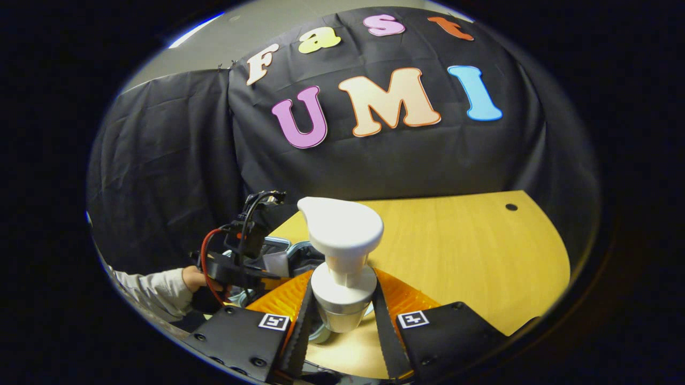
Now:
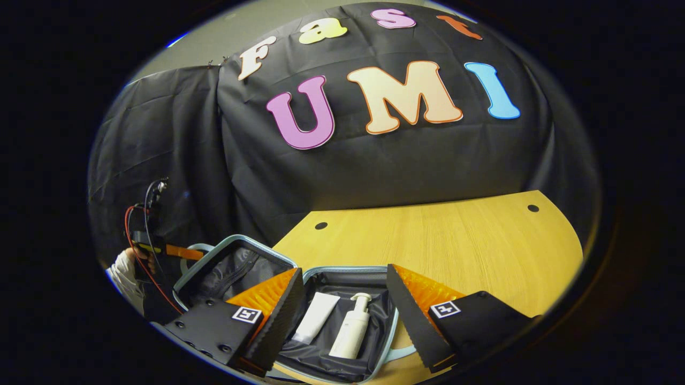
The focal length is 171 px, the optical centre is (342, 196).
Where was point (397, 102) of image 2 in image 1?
[380, 109]
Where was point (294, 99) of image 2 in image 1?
[294, 105]
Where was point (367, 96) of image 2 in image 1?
[354, 103]
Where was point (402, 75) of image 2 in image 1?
[386, 83]
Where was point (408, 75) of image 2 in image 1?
[391, 82]
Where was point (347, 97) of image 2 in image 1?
[338, 104]
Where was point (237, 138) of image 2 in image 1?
[246, 137]
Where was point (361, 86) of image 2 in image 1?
[350, 94]
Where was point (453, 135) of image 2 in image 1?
[431, 136]
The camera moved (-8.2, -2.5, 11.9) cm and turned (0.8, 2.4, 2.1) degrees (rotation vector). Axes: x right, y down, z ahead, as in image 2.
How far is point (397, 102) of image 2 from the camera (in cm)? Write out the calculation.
In image 1: (380, 109)
Lens distortion: too large to triangulate
Depth by eye ~ 52.1 cm
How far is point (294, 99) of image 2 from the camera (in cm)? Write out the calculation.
In image 1: (294, 105)
Lens distortion: too large to triangulate
Depth by eye ~ 60.0 cm
